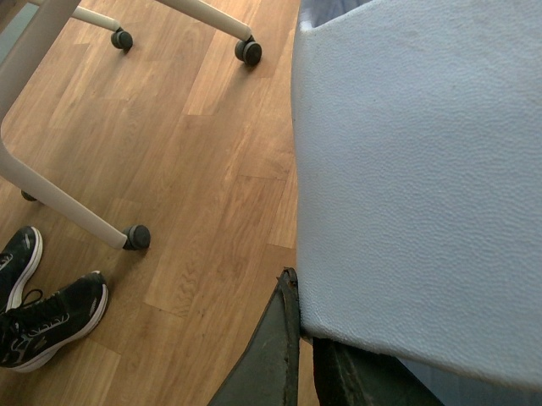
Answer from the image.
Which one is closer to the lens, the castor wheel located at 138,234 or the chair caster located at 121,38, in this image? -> The castor wheel.
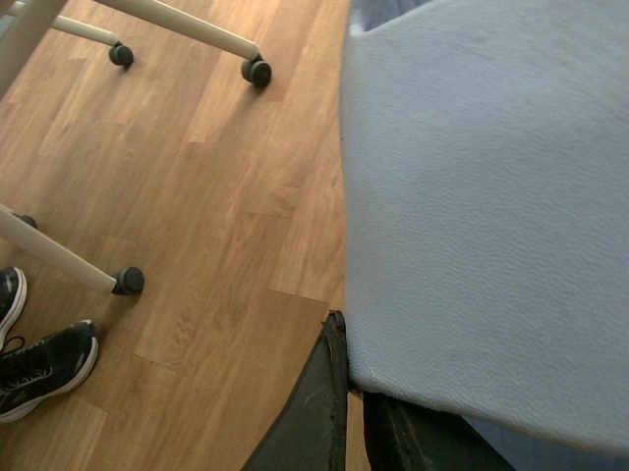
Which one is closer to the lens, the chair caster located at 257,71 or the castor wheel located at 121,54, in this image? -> The chair caster.
